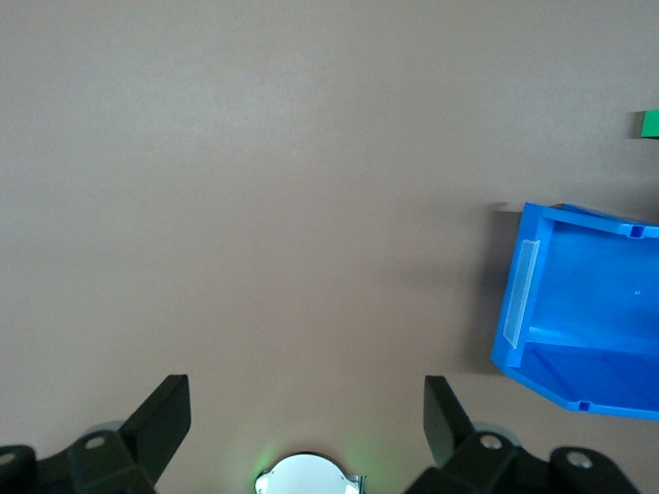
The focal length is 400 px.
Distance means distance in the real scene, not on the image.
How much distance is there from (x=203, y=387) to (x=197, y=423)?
72mm

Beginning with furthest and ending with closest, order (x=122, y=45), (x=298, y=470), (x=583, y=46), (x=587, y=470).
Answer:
1. (x=298, y=470)
2. (x=122, y=45)
3. (x=583, y=46)
4. (x=587, y=470)

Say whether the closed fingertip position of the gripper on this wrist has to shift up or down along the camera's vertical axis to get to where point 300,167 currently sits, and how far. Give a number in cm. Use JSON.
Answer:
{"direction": "up", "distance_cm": 18.1}

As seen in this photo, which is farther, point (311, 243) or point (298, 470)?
point (298, 470)

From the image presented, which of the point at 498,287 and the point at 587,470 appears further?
the point at 498,287

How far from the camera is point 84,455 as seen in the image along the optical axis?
0.325 feet

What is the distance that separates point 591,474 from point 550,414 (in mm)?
644

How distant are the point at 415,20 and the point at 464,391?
1.781 ft

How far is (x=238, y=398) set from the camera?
662 millimetres

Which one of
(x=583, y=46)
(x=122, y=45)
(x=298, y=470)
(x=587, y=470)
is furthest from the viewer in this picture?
(x=298, y=470)

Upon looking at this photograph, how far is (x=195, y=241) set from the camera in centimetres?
60.0

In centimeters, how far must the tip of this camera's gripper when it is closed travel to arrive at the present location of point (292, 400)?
52.8

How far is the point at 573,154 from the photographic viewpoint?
53.5 centimetres

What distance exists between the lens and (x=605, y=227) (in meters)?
0.42

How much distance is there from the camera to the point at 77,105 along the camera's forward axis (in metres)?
0.56

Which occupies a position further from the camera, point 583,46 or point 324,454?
point 324,454

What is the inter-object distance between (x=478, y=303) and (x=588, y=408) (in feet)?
0.61

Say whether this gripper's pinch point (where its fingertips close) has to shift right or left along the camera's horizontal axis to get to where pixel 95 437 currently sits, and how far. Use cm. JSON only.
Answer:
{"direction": "left", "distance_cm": 5.2}

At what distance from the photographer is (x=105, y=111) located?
0.56 meters

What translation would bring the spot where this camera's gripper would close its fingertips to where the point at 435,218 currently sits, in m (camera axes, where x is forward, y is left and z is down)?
(0.404, -0.156, -0.109)

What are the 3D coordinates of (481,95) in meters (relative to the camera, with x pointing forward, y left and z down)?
(0.525, -0.197, -0.207)

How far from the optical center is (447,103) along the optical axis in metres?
0.53

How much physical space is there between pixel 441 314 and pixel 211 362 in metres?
0.37

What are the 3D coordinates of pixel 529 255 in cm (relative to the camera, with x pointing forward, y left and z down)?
(51.3, -25.5, 0.6)

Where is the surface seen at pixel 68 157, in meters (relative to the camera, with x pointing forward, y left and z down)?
(0.583, 0.389, -0.138)

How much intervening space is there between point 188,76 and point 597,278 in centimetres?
63.9

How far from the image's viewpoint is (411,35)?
51.3 cm
